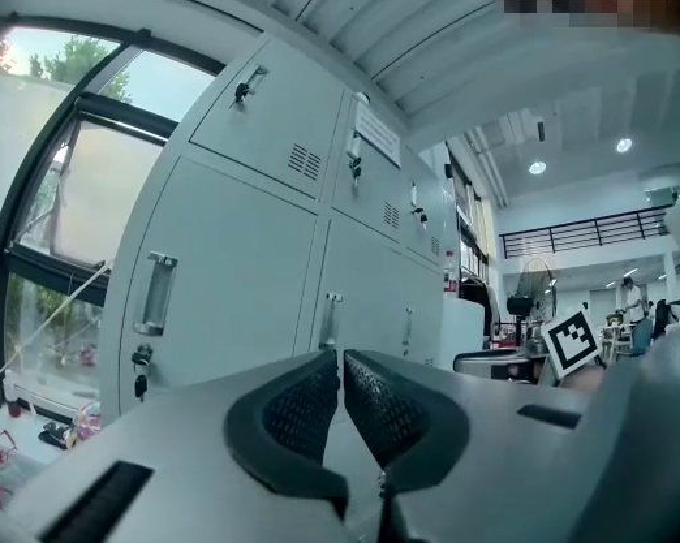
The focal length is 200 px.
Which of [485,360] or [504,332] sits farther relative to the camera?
[504,332]

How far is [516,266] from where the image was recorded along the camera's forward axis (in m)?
4.567

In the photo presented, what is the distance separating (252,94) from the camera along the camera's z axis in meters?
0.285

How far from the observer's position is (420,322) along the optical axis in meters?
0.606

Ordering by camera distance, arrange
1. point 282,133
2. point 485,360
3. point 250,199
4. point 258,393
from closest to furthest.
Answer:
point 258,393, point 485,360, point 250,199, point 282,133

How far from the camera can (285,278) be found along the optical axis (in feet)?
1.077

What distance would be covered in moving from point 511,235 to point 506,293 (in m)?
1.795

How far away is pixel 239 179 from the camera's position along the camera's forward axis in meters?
0.280

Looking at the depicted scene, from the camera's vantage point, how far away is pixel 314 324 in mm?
356

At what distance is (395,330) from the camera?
1.688ft

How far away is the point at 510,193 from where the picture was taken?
465.7 cm

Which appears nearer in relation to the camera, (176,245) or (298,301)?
(176,245)

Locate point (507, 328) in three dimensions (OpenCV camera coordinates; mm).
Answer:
(2210, 800, 2122)

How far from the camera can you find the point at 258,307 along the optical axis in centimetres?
29.5

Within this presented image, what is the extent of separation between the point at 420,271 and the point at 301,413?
0.618m

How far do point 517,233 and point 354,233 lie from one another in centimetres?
676.0

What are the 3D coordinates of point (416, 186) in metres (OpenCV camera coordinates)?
(0.284, -0.311, 0.662)

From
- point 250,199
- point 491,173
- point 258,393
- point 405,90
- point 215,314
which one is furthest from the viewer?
point 491,173

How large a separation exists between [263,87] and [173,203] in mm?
314

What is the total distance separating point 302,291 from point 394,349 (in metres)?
0.318

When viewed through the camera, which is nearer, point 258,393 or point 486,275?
point 258,393

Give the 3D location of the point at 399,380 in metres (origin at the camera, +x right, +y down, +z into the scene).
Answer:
(0.025, 0.047, 0.077)

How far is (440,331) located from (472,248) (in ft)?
12.668
